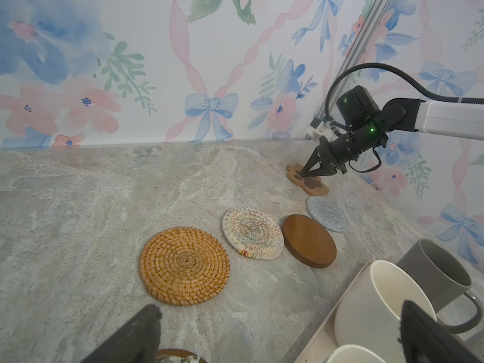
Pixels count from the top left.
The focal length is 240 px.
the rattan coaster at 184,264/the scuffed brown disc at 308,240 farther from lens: the scuffed brown disc
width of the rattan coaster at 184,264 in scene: 4 in
